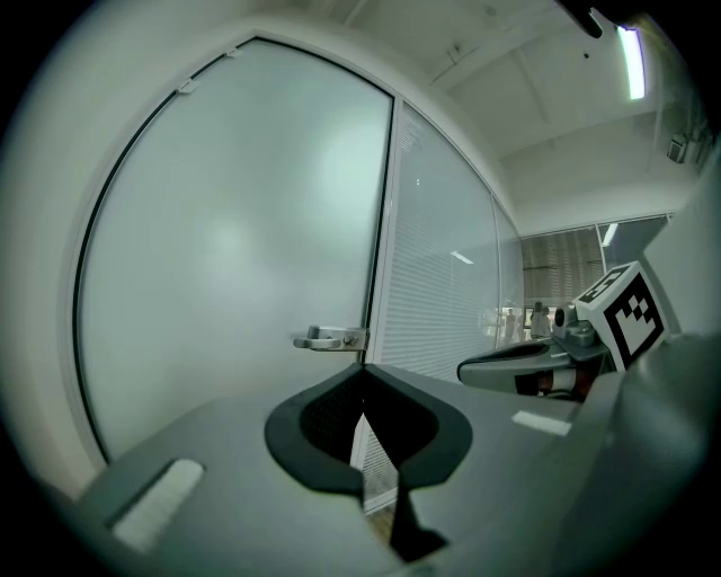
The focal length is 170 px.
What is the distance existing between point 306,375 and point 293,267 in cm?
28.4

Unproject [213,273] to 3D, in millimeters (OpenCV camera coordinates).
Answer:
(-328, -31, 306)

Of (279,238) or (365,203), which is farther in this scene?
(365,203)

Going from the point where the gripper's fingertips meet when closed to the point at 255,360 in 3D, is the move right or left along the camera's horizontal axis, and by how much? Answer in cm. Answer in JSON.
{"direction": "left", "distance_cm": 25.9}

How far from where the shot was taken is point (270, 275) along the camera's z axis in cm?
37.7

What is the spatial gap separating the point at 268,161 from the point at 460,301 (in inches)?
38.21

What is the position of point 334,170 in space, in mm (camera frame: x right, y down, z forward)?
(-88, -370, 475)

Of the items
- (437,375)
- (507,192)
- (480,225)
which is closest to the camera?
(437,375)

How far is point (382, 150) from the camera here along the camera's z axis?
1.920 feet

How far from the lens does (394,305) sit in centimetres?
56.7

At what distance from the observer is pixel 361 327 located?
50.0 cm

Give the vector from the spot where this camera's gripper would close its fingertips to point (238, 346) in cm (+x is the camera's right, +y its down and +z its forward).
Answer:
(-29.0, 8.2, 21.7)

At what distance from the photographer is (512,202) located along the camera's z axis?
168.8 centimetres

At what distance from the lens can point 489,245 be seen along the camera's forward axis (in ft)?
3.53

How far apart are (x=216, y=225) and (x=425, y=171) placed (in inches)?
34.79

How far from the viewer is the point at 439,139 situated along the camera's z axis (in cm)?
85.7

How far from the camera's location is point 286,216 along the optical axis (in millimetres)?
401

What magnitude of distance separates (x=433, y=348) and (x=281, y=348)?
23.19 inches

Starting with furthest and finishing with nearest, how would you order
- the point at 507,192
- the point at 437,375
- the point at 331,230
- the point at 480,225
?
the point at 507,192, the point at 480,225, the point at 437,375, the point at 331,230

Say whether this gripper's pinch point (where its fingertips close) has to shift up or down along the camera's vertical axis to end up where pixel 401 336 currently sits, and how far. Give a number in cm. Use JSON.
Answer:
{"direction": "down", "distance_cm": 12.0}

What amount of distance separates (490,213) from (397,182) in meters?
1.11

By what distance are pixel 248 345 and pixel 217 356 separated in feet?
0.25

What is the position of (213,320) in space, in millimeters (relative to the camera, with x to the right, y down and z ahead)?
(-326, 74, 301)

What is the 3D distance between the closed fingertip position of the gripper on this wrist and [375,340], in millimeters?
414

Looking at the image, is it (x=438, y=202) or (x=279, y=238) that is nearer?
(x=279, y=238)

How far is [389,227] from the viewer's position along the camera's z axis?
22.42 inches

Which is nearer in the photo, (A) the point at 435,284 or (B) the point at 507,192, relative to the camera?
(A) the point at 435,284
